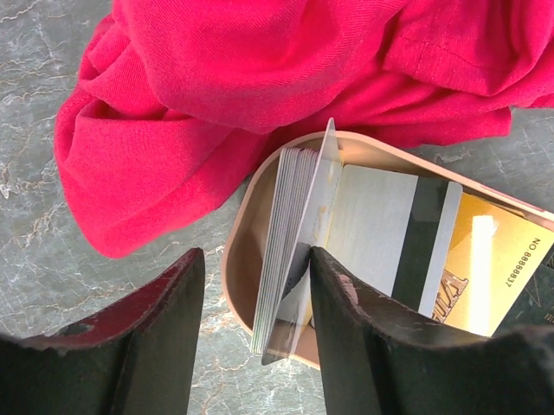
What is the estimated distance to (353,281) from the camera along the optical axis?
0.105 m

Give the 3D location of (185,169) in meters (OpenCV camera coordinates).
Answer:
(-0.036, -0.015, 0.145)

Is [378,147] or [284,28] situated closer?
[284,28]

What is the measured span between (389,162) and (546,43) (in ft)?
0.229

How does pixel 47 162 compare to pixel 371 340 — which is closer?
pixel 371 340

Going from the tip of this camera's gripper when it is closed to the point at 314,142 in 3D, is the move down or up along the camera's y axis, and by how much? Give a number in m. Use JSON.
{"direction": "up", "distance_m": 0.048}

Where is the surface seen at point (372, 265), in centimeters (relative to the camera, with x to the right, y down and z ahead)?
(4.5, 2.8, 17.9)

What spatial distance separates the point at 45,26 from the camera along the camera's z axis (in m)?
0.198

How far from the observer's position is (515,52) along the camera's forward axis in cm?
14.9

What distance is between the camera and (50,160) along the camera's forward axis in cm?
21.1

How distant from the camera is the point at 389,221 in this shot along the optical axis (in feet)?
0.575

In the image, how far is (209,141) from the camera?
0.143 m

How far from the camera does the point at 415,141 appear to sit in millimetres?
173

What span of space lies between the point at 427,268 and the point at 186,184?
0.369 feet

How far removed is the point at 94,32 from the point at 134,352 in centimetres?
19.2

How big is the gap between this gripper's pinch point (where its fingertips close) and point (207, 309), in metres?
0.085

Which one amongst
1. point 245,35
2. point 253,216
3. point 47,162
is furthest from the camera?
point 47,162

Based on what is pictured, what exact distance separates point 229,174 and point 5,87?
0.512 feet

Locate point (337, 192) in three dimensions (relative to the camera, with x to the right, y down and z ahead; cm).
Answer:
(2.9, -0.7, 18.1)

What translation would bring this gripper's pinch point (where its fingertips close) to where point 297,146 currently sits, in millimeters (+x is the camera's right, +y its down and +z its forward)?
(18, -47, 21)

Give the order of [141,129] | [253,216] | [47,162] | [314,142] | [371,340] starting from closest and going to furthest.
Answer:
[371,340], [141,129], [314,142], [253,216], [47,162]

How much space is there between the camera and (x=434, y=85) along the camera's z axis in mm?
157

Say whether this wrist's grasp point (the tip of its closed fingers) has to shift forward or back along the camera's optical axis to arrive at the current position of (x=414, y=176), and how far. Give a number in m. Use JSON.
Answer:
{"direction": "forward", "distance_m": 0.021}

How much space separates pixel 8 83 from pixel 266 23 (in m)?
0.191

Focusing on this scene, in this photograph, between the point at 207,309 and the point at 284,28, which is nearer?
the point at 284,28

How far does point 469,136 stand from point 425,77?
1.37 inches

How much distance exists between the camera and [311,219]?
0.144m
